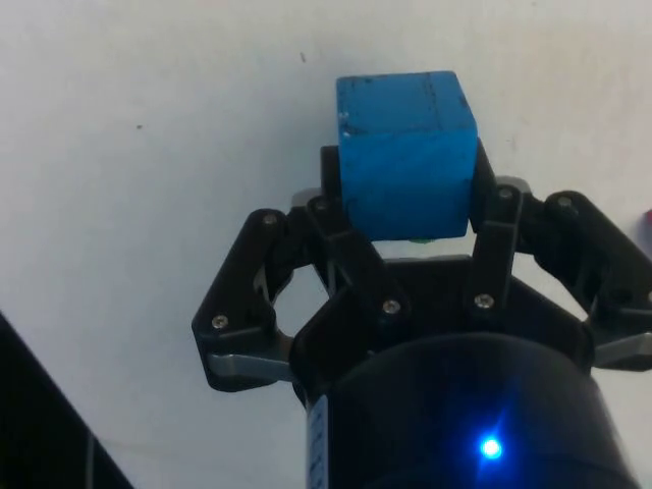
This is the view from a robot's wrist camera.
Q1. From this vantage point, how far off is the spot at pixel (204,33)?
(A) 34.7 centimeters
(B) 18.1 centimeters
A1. (A)

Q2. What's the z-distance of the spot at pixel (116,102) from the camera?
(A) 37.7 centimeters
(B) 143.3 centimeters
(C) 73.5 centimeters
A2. (A)

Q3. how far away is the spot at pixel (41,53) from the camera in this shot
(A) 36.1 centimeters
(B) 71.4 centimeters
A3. (A)

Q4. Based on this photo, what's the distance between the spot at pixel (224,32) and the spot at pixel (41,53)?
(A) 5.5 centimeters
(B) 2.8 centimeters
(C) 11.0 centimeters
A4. (C)

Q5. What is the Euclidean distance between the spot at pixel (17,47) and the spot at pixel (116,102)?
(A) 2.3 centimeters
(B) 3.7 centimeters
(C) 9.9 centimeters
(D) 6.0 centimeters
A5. (D)

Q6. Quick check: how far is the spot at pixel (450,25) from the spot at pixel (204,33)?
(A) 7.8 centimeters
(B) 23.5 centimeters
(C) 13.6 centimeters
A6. (C)

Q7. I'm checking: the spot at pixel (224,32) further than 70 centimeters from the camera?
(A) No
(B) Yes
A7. (A)

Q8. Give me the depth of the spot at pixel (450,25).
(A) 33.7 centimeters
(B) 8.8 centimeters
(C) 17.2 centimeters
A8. (A)

